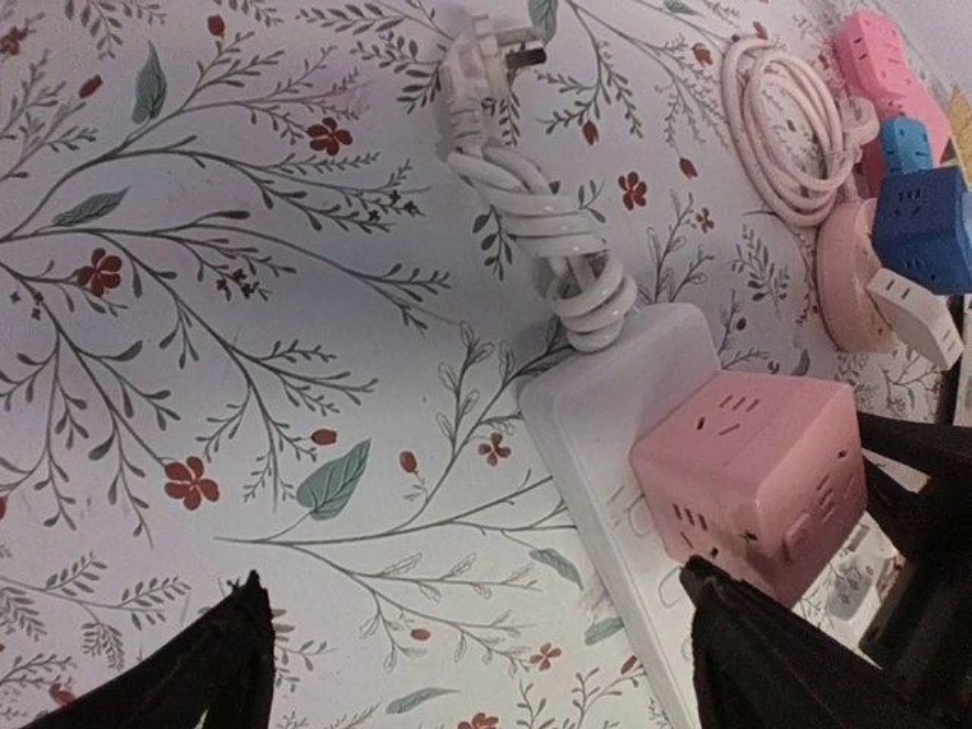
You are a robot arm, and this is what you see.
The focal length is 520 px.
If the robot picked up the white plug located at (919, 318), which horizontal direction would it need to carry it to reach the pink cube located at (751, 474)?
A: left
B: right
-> A
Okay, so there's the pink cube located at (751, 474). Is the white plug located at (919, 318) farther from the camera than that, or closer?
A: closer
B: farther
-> B
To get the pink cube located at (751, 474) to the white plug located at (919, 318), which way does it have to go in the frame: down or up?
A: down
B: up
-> B
